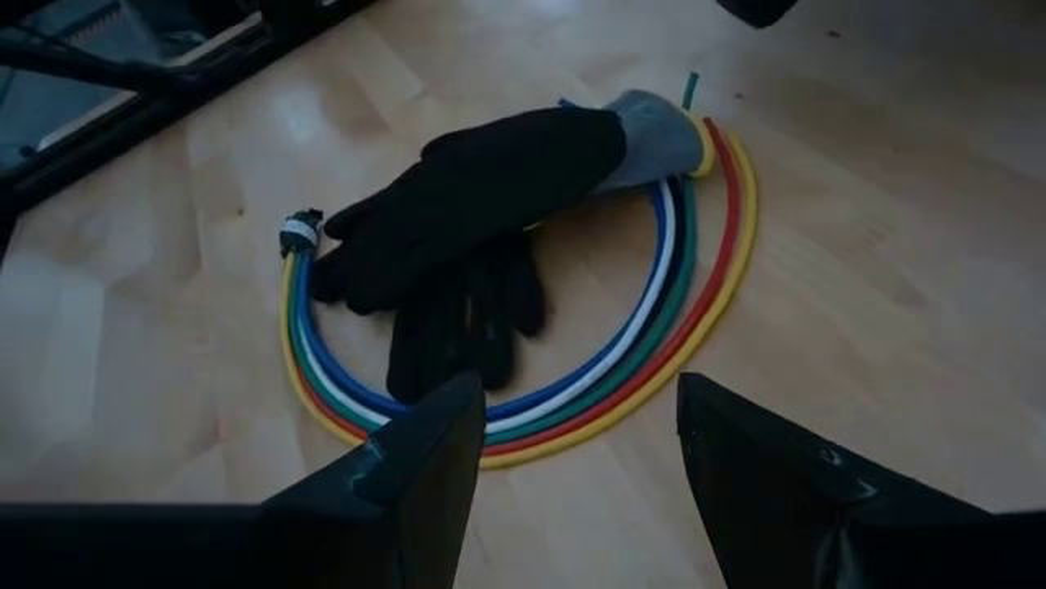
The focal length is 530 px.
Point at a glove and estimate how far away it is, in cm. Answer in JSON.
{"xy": [460, 318], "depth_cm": 27.1}
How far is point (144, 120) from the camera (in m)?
0.56
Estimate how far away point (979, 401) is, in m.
0.18
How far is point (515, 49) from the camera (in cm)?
42.6
